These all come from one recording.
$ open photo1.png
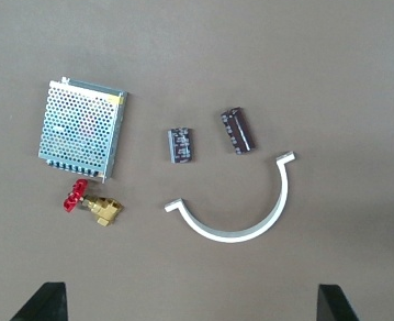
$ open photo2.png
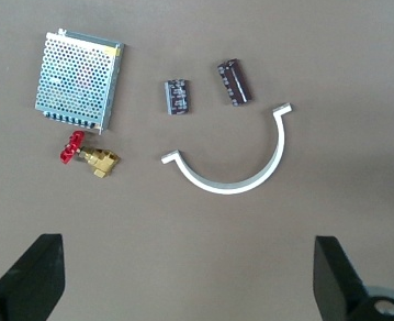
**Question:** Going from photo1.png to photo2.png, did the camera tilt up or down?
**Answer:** Down

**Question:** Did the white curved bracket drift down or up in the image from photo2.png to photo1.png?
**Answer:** Down

